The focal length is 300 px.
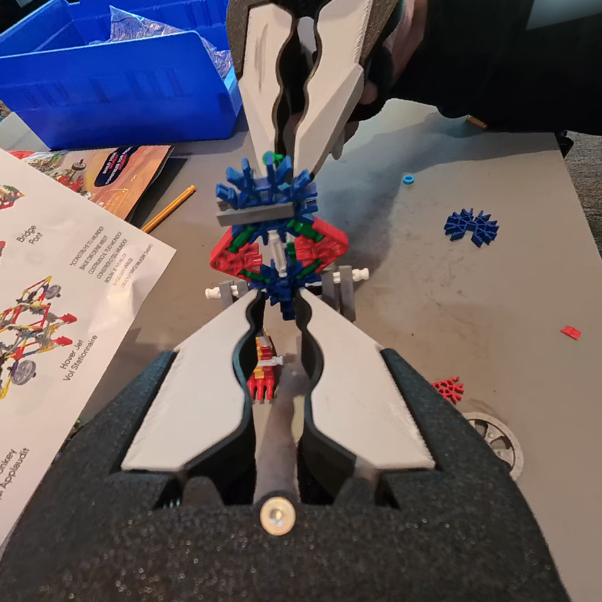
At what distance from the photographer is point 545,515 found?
0.490ft

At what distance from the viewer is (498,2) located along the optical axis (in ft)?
0.80

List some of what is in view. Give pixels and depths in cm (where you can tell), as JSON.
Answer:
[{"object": "small blue ring", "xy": [408, 179]}, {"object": "red chip", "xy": [570, 332], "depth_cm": 20.0}, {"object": "glossy blue plastic bin", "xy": [111, 81], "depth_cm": 32.8}, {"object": "scuffed grey table", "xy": [469, 314], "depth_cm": 21.7}]

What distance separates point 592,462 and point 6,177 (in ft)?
1.04

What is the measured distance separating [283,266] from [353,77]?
9.6 centimetres

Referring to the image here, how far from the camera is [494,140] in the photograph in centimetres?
32.0

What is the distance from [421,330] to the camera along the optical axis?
0.21 metres

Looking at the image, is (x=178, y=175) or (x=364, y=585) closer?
(x=364, y=585)

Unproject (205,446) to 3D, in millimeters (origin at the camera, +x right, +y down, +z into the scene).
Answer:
(-21, 32, 63)

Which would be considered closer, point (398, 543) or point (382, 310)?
point (398, 543)

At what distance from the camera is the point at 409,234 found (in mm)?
264

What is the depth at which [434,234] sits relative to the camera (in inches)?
10.26

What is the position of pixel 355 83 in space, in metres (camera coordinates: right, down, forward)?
(0.025, -0.101, 0.152)

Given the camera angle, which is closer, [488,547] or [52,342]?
[488,547]

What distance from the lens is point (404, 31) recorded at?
226mm

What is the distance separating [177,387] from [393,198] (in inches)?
10.56

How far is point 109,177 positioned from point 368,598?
40.0cm

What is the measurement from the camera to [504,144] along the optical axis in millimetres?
315
